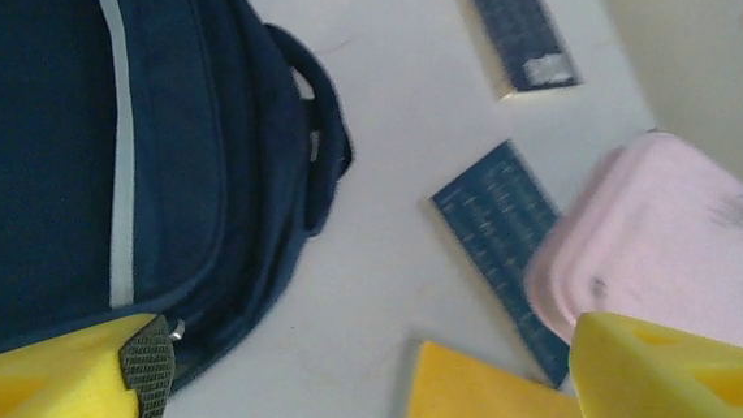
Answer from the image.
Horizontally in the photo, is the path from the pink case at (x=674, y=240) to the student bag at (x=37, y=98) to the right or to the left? left
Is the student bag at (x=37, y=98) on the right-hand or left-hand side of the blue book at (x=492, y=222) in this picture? left
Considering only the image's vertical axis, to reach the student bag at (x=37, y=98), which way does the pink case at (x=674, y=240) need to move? up
